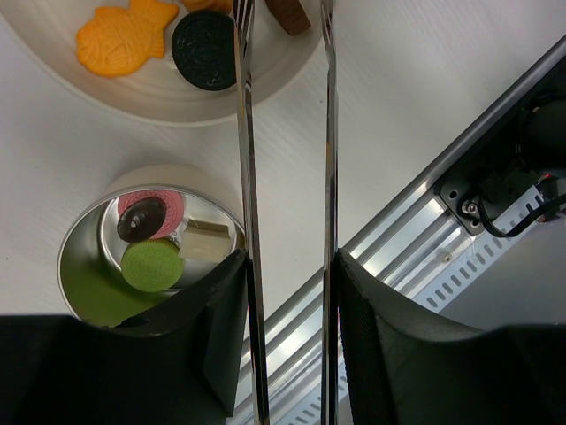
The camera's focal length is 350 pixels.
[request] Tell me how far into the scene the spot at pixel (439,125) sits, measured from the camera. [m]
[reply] 0.280
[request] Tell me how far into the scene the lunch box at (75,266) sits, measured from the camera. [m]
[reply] 0.214
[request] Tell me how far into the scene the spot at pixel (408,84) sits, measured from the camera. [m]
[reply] 0.262
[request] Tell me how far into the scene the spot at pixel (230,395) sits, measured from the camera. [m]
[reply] 0.108
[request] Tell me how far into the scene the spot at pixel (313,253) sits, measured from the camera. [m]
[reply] 0.300
